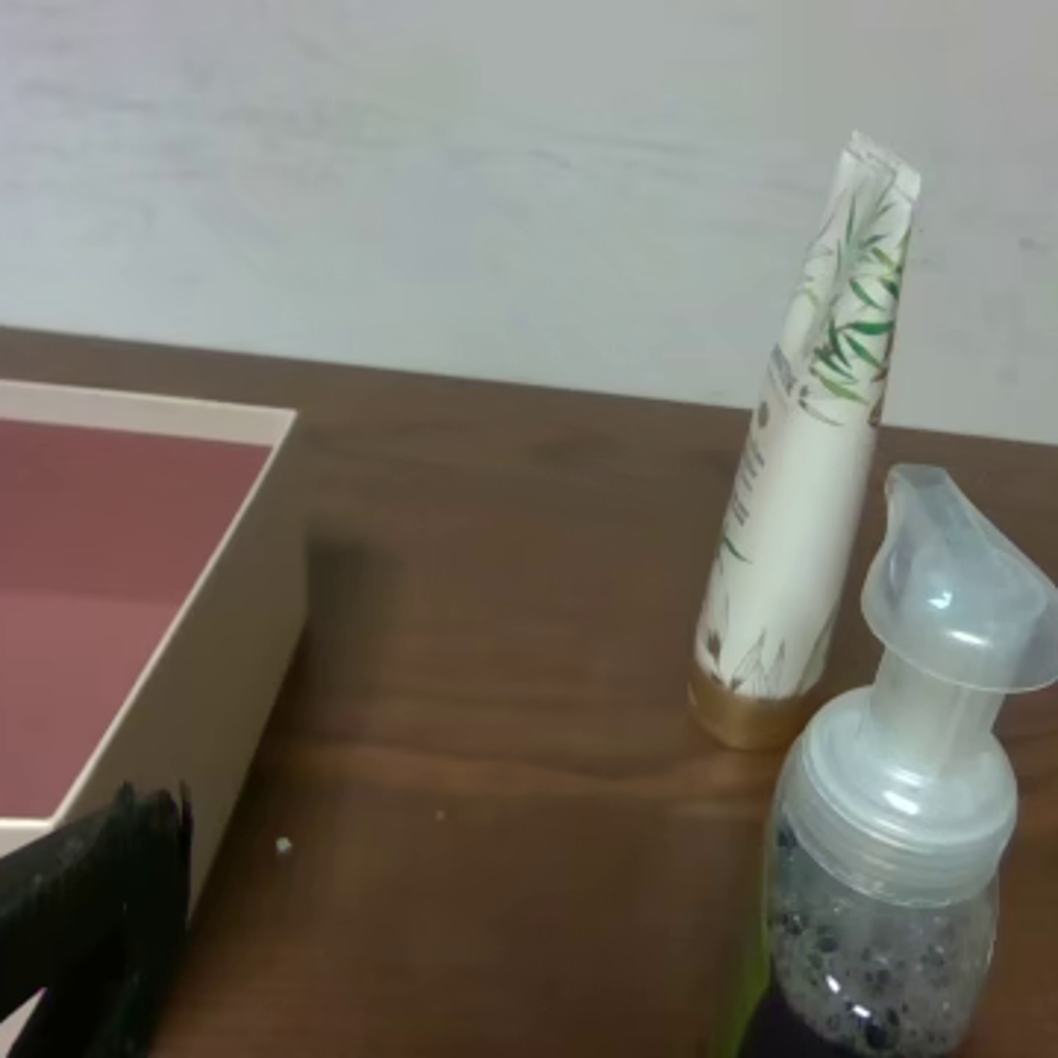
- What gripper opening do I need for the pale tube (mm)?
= 42
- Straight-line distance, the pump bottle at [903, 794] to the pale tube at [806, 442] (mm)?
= 143
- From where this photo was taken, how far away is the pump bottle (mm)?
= 166
